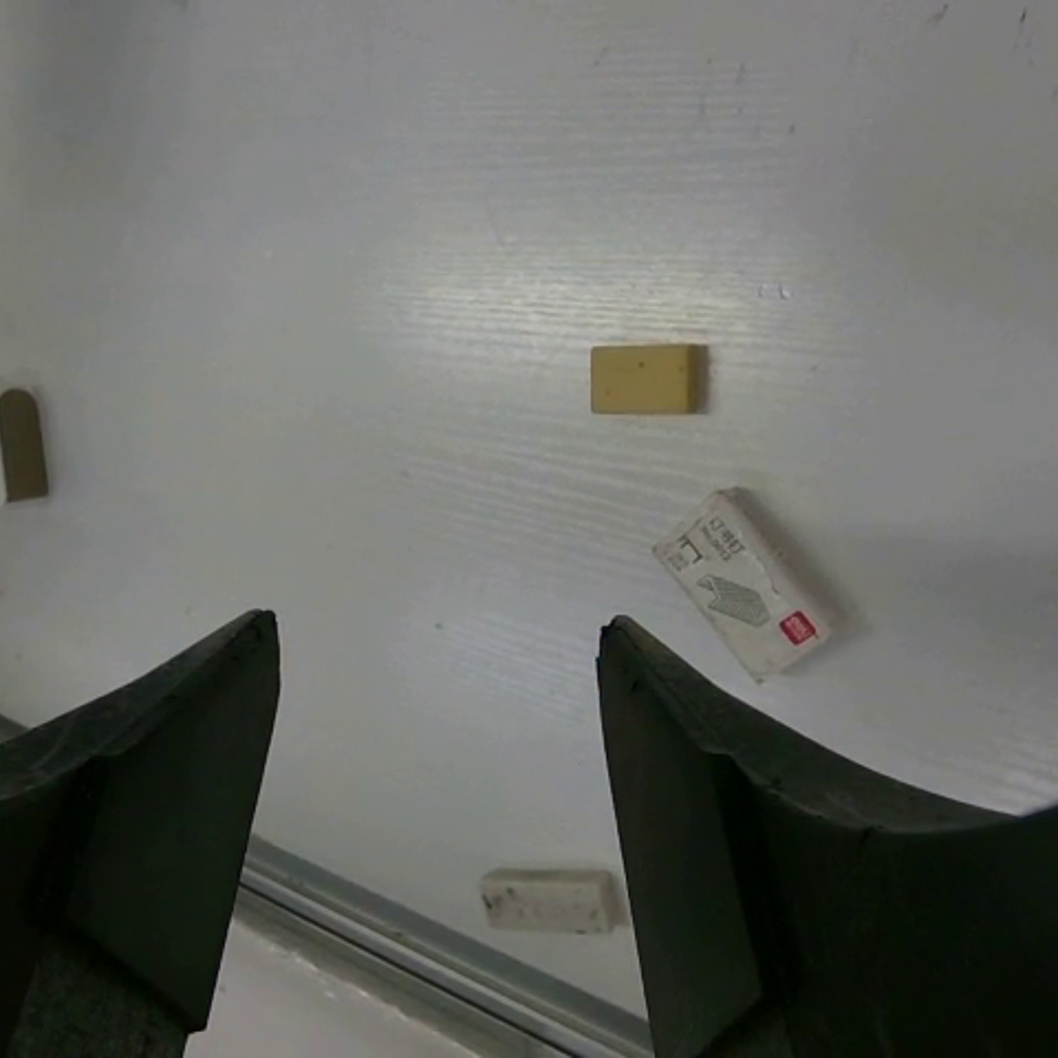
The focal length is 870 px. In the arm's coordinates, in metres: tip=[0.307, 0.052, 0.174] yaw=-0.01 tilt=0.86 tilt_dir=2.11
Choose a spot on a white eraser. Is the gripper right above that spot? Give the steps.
White eraser: at (721, 560)
Spot straight below the gripper: (693, 519)
Error right in the picture ≈ 0.009 m
Error up in the picture ≈ -0.012 m
Picture right, in the arm's axes = (cos(yaw), sin(yaw)) = (cos(-0.01), sin(-0.01)) = (1.000, -0.010)
Picture up, in the arm's axes = (-sin(yaw), cos(yaw)) = (0.010, 1.000)
Move = error right × picture right + error up × picture up = 0.009 × (1.000, -0.010) + (-0.012) × (0.010, 1.000) = (0.009, -0.012) m
Goal = tip + move = (0.307, 0.052) + (0.009, -0.012) = (0.316, 0.040) m
Distance to move = √(0.009² + (-0.012)²) = 0.015 m
Lined up (within 0.02 m)? 0.015 < 0.02, so yes
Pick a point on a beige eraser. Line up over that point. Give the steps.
Beige eraser: at (638, 380)
Spot straight below the gripper: (693, 519)
Error right in the picture ≈ -0.020 m
Error up in the picture ≈ 0.043 m
Picture right, in the arm's axes = (cos(yaw), sin(yaw)) = (cos(-0.01), sin(-0.01)) = (1.000, -0.010)
Picture up, in the arm's axes = (-sin(yaw), cos(yaw)) = (0.010, 1.000)
Move = error right × picture right + error up × picture up = -0.020 × (1.000, -0.010) + 0.043 × (0.010, 1.000) = (-0.020, 0.043) m
Goal = tip + move = (0.307, 0.052) + (-0.020, 0.043) = (0.287, 0.095) m
Distance to move = √((-0.020)² + 0.043²) = 0.047 m
Lined up already (within 0.02 m)? 0.047 ≥ 0.02, so no
